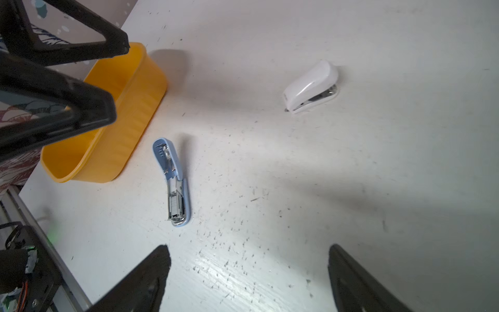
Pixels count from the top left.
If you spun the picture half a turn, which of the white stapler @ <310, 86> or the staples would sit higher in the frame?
the staples
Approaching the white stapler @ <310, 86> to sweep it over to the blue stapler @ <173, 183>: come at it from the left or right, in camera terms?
right
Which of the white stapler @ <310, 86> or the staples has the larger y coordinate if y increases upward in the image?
the white stapler
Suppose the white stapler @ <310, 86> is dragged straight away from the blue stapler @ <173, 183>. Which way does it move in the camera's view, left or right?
right
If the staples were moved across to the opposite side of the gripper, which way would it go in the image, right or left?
right
